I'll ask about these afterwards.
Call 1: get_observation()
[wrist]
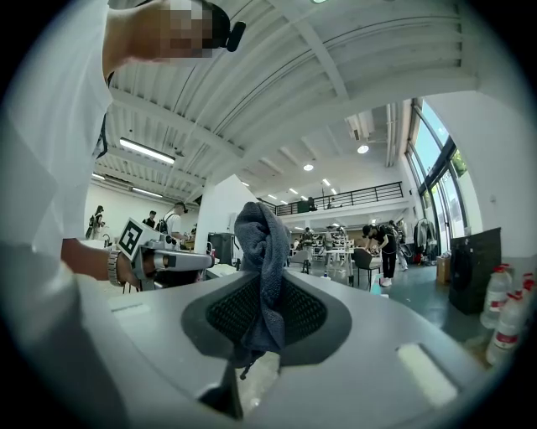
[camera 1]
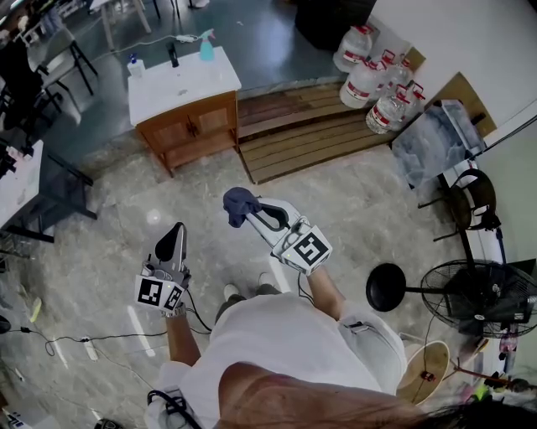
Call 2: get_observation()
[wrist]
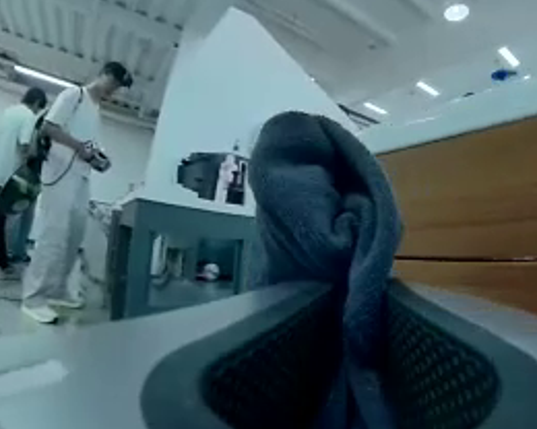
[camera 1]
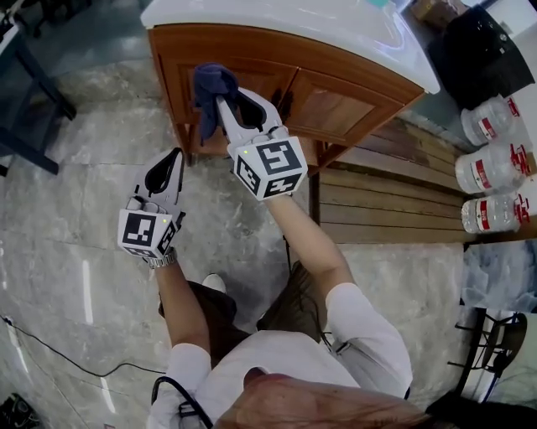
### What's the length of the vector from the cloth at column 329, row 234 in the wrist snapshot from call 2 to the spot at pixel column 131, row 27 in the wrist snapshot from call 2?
4.10 metres

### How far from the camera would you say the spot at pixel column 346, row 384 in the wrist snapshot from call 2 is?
0.11 metres

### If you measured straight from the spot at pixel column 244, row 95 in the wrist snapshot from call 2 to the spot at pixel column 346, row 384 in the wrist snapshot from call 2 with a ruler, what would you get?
4.20 metres

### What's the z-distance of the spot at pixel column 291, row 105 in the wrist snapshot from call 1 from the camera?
1.39 metres

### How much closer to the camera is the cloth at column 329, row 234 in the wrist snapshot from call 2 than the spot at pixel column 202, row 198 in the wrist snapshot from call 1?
3.17 metres

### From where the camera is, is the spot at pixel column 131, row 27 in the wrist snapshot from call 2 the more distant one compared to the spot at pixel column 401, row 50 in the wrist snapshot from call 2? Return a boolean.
false

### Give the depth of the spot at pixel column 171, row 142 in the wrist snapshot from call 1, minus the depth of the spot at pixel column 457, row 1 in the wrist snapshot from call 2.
-3.15 metres

